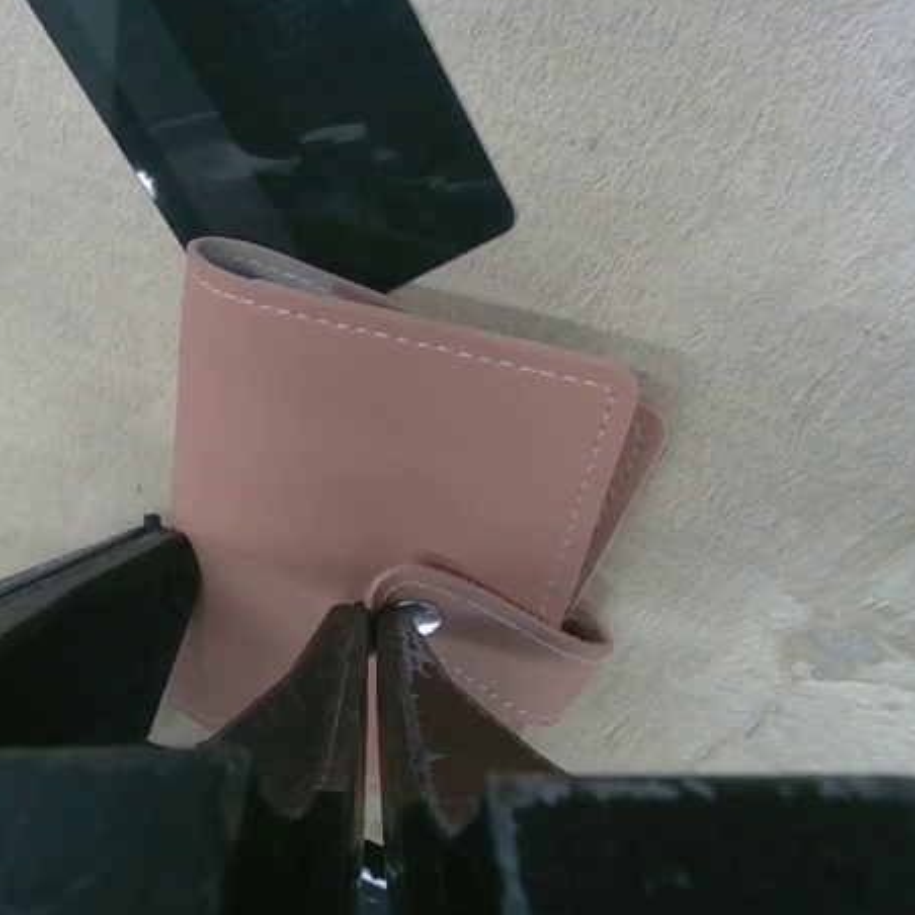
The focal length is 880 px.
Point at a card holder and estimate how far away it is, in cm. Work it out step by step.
Pixel: (416, 456)
Endpoints: (174, 479), (629, 506)
Size in the image = √((629 - 174)² + (506 - 479)²) = 456 px
Physical size ≈ 8.0 cm
Depth = focal length · physical size / size in the image = 880 · 8.0 / 456 = 15.4 cm
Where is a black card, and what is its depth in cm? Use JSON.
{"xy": [266, 84], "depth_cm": 13.2}
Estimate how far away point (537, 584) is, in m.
0.145
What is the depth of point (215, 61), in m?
0.132
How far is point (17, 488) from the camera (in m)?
0.193
